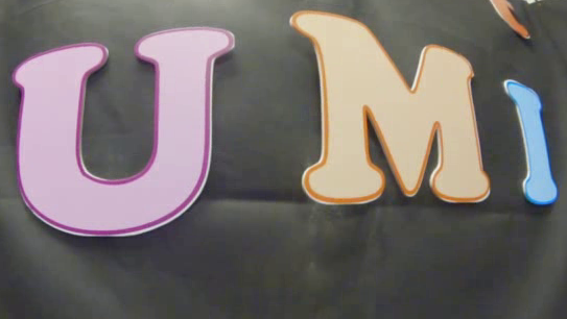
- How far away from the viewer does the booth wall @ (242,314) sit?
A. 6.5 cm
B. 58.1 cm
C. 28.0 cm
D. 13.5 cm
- C.
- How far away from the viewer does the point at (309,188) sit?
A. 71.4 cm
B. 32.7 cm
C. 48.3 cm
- B.
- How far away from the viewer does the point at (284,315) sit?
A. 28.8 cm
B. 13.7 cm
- A.
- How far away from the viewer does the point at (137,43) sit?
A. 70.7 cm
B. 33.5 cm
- B.
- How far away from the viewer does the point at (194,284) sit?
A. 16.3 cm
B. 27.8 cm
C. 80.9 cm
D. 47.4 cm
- B.
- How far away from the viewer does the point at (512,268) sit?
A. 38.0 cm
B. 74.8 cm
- A.
